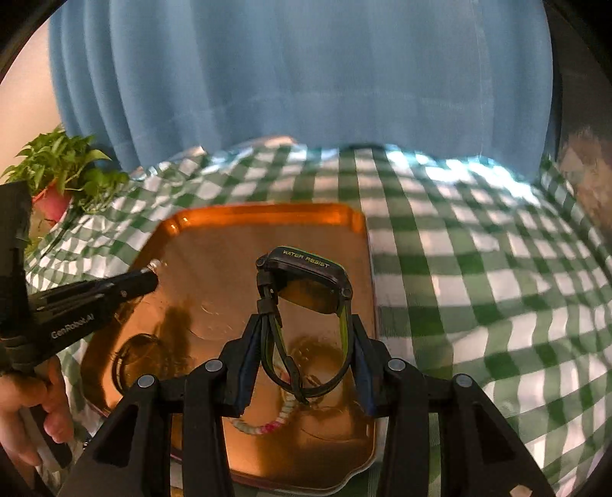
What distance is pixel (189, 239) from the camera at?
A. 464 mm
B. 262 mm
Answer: B
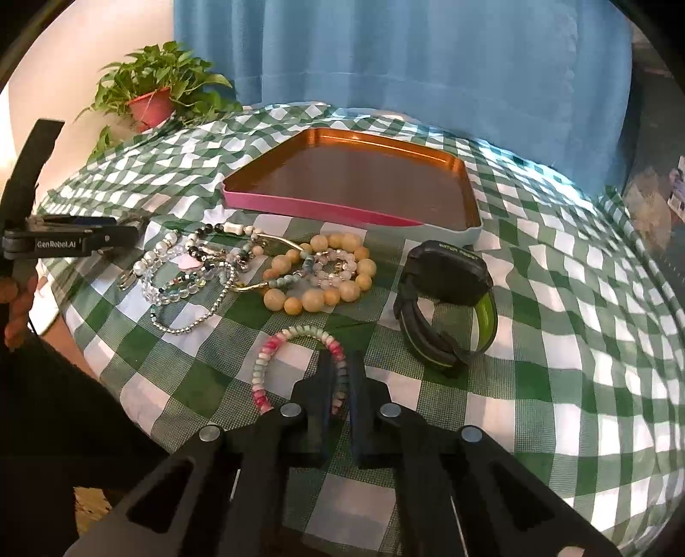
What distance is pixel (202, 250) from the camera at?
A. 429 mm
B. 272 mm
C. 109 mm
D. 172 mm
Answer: D
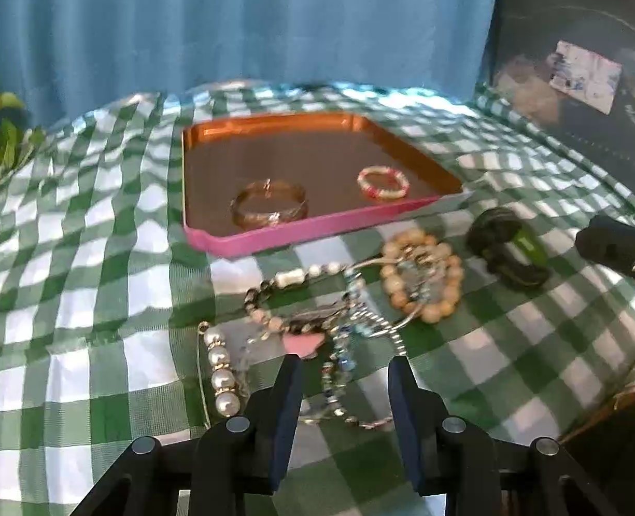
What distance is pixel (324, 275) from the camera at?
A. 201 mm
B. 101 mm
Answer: A
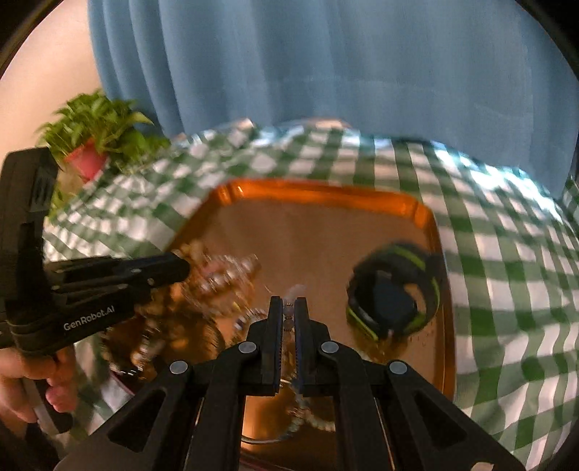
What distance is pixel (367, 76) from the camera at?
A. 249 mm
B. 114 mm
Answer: A
